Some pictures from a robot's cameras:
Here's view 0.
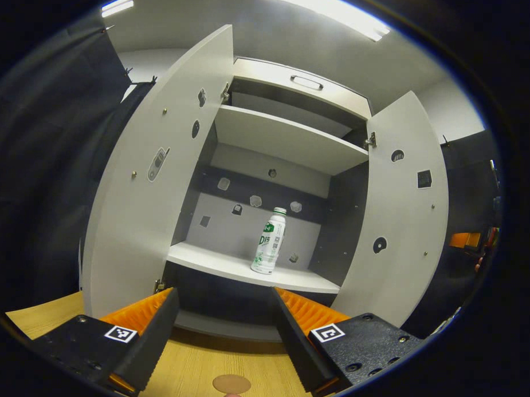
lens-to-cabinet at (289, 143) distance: 57.8 cm.
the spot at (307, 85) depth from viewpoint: 48.6 cm.
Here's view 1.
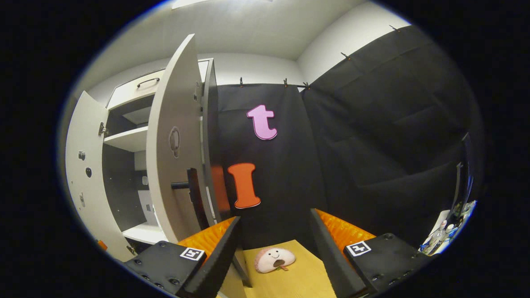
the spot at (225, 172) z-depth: 84.3 cm.
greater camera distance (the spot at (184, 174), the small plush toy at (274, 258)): The small plush toy at (274, 258).
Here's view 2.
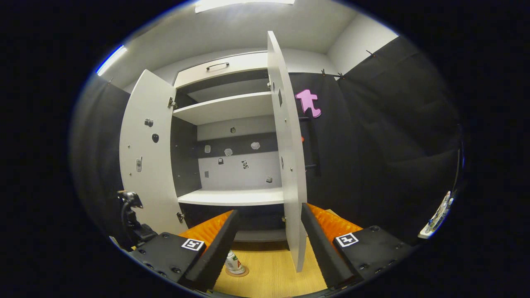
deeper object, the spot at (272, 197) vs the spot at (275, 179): The spot at (275, 179).
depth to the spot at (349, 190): 88.0 cm.
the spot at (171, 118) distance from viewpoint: 48.2 cm.
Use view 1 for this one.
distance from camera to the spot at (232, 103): 96.6 cm.
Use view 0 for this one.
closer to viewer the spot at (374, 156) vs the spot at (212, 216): The spot at (374, 156).
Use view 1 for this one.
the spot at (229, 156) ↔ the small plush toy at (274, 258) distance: 74.5 cm.
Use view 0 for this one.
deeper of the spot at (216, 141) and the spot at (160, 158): The spot at (216, 141).
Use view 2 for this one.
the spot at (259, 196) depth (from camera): 54.0 cm.
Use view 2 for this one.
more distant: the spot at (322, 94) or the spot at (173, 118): The spot at (322, 94).
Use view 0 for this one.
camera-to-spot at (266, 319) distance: 49.3 cm.
